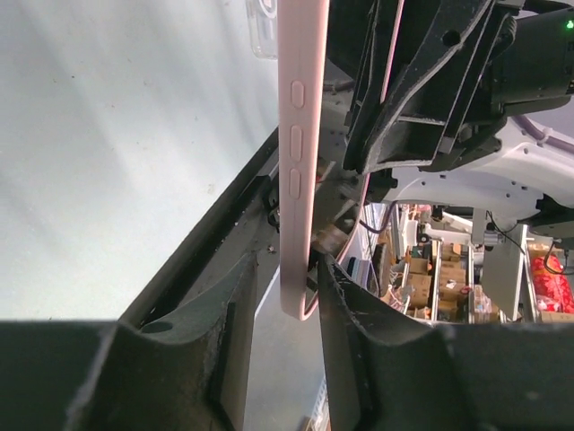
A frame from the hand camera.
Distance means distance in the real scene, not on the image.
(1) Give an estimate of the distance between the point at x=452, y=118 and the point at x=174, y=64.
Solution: About 242 mm
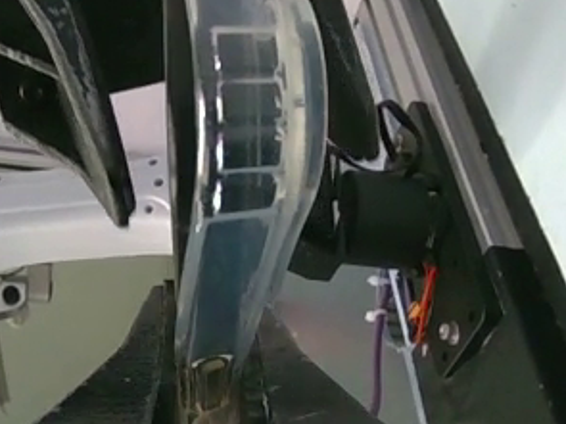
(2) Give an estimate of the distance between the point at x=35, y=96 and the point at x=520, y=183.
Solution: About 313 mm
